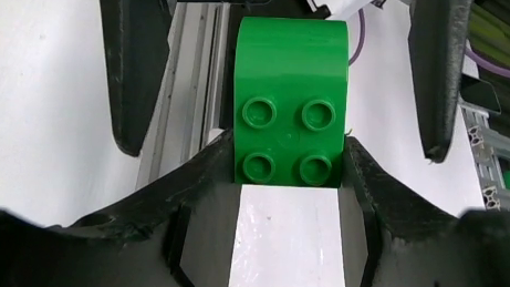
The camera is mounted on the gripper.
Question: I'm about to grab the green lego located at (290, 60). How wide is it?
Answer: 3.1 centimeters

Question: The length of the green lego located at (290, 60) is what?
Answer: 4.9 centimeters

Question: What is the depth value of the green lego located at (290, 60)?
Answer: 12.2 centimeters

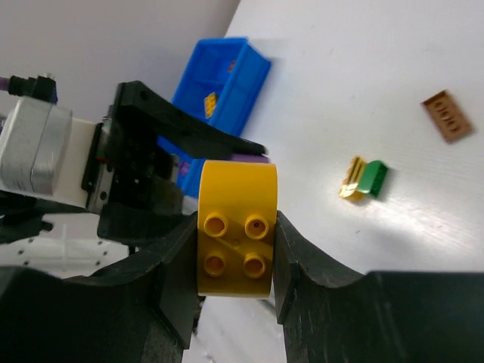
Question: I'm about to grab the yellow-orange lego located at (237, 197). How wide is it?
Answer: 3.0 centimeters

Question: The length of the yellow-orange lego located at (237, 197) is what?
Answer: 5.6 centimeters

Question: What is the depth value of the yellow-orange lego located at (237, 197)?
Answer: 12.1 centimeters

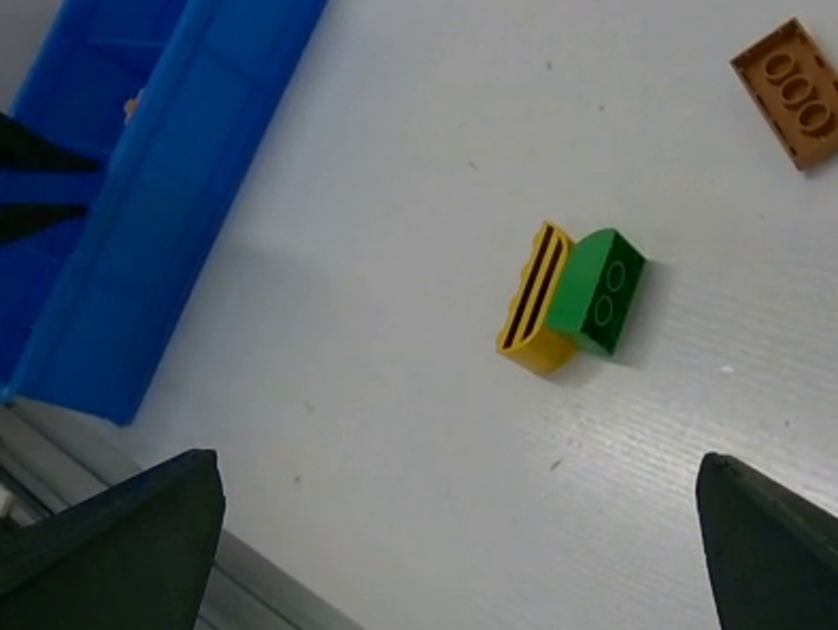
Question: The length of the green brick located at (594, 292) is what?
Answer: 5.0 centimeters

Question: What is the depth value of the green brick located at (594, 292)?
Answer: 34.6 centimeters

